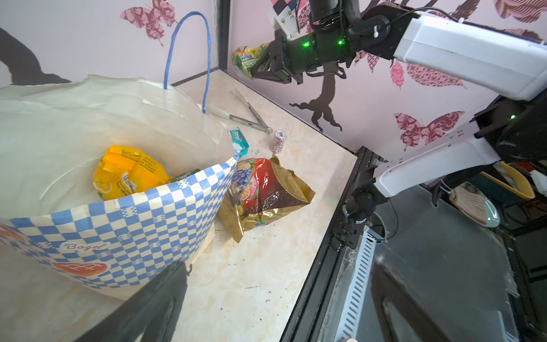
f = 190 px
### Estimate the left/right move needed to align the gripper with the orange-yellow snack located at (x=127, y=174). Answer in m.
To line the gripper up with the orange-yellow snack located at (x=127, y=174), it needs to move 0.286 m left.

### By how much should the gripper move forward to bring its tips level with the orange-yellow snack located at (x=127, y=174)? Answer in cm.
To be level with the orange-yellow snack located at (x=127, y=174), the gripper must still advance 25.8 cm.

